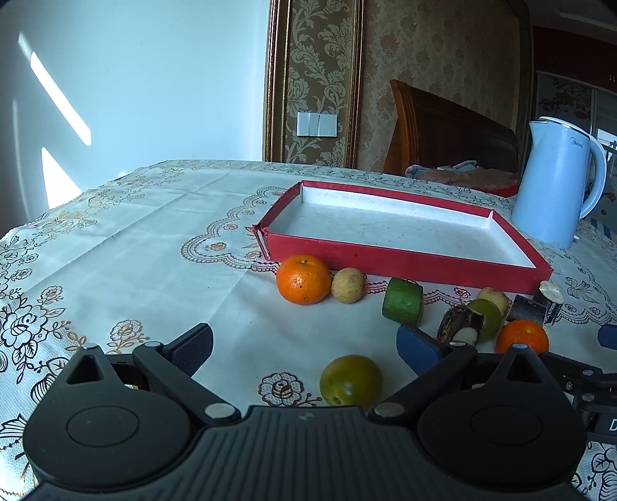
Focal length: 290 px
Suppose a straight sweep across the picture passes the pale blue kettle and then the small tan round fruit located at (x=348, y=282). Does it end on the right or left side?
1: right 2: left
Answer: 2
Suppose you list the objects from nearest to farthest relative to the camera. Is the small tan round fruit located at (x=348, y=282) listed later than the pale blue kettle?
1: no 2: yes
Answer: 1
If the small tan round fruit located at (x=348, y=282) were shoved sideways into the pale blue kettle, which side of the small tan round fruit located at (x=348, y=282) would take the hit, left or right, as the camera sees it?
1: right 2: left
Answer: 1
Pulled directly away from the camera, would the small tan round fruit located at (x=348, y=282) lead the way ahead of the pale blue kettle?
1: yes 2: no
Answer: 2
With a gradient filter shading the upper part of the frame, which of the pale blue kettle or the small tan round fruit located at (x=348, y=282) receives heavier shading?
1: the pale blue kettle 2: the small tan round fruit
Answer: 1
